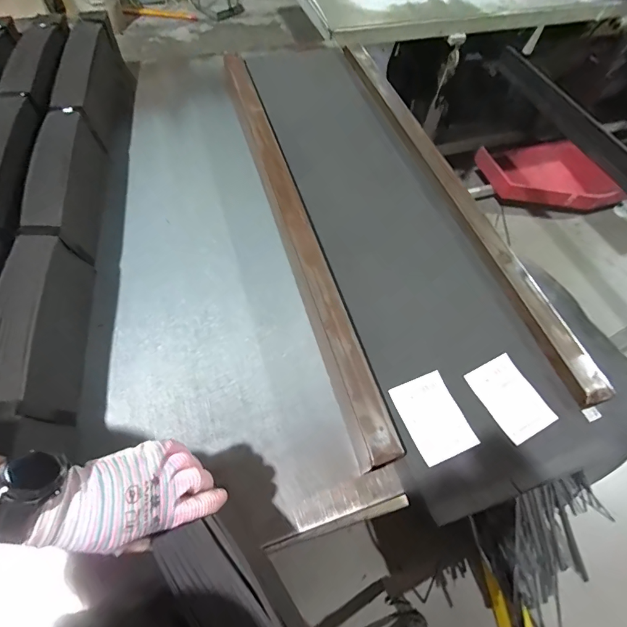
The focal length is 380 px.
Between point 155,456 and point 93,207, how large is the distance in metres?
0.497

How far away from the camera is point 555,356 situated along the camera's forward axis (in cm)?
53.2

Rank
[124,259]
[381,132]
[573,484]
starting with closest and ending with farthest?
[124,259] → [381,132] → [573,484]

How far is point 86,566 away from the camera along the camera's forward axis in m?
0.434

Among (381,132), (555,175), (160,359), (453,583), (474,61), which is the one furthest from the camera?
(555,175)

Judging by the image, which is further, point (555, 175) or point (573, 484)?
point (555, 175)

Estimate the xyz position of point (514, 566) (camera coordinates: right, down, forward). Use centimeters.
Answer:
(57.2, 71.7, 108.0)

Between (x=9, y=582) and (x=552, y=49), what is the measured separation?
243.0cm

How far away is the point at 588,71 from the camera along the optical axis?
177.1 cm

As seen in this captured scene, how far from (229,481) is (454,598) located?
1.021 meters

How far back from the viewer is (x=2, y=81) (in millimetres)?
690

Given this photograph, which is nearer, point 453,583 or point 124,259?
point 124,259

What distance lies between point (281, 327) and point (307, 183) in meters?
0.379

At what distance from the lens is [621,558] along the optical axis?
146.9 cm

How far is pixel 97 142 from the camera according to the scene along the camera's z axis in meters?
0.717

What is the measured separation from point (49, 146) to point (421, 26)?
1171 millimetres

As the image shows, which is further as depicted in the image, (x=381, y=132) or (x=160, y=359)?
(x=381, y=132)

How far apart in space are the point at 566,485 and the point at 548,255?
976 mm

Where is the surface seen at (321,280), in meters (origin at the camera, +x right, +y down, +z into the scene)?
(0.012, -0.049, 0.561)

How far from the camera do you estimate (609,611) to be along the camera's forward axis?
1.383 m

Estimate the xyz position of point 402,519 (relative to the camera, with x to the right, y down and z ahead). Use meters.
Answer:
(0.276, 0.644, 1.186)

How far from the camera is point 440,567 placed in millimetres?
1102

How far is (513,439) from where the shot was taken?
0.478 metres
